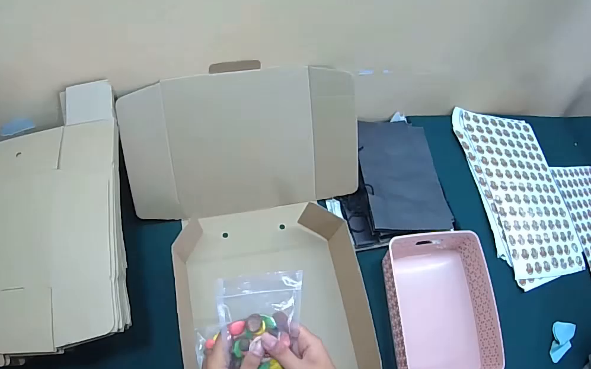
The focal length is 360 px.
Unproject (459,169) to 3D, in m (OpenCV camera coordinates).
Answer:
(0.434, -0.046, 0.889)

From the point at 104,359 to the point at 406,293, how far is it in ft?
1.988

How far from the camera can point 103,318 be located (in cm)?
41.4

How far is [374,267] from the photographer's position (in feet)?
2.466

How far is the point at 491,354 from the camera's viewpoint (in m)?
0.627

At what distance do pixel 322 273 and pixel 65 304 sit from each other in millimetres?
502

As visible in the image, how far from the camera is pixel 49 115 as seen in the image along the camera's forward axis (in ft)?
2.076

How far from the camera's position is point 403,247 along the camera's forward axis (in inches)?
28.09

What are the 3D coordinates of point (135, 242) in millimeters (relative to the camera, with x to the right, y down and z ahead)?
(-323, 116, 678)

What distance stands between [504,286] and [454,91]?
1.723ft

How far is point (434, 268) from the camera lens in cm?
74.9

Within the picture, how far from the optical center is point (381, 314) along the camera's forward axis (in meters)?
0.706

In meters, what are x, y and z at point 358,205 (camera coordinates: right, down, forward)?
(0.138, 0.044, 0.783)

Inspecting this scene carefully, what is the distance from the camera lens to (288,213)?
779 millimetres

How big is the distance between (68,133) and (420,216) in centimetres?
73.9

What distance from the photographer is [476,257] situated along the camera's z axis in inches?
28.65
